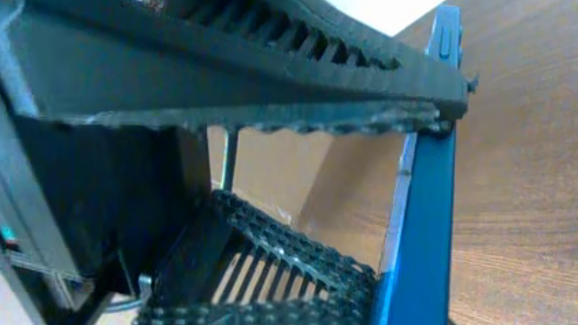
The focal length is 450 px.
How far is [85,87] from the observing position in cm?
7.4

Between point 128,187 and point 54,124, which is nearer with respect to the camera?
point 54,124

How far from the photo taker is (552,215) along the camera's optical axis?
1.047ft

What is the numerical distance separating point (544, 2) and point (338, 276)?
467 millimetres

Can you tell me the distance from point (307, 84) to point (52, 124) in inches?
1.91

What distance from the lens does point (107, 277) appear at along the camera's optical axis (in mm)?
139

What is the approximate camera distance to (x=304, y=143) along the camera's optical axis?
90.0 centimetres

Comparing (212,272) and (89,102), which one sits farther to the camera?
(212,272)

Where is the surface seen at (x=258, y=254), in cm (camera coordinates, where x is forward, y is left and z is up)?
(16.2, 1.1, -3.3)

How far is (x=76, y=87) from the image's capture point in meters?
0.074

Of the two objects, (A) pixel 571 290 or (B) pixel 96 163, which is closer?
(B) pixel 96 163

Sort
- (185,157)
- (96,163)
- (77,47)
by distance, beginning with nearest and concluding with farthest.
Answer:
1. (77,47)
2. (96,163)
3. (185,157)

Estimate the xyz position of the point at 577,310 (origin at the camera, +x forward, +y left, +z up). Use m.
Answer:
(0.266, -0.185, -0.095)

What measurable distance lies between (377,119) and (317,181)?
821 millimetres

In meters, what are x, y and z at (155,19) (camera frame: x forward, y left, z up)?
(0.071, 0.020, 0.022)

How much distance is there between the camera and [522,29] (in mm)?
478

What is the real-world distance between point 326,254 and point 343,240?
0.511 metres

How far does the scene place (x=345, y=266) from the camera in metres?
0.147

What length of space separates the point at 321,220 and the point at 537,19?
0.463 m

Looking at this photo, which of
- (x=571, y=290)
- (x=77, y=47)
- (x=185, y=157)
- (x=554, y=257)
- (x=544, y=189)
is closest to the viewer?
(x=77, y=47)

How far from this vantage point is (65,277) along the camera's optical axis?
113mm

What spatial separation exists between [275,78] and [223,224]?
96 millimetres

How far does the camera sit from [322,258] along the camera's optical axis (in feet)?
0.491
